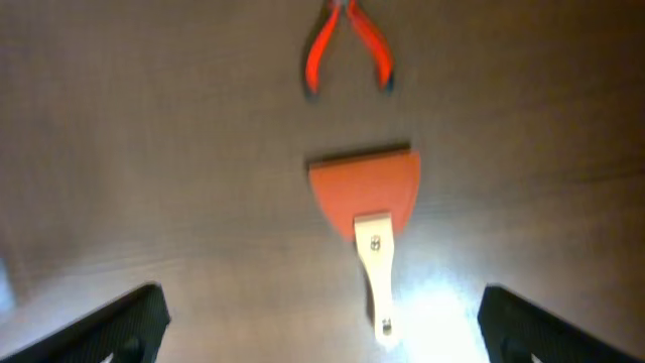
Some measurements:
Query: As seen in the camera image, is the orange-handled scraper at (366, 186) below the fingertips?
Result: no
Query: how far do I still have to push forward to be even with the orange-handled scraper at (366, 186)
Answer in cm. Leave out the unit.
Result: 19.2
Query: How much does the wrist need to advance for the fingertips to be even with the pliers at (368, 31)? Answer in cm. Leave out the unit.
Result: 23.0
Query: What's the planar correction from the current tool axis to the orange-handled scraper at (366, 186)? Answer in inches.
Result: right: 1.6, down: 2.2
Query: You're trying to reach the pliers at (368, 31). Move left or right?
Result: right
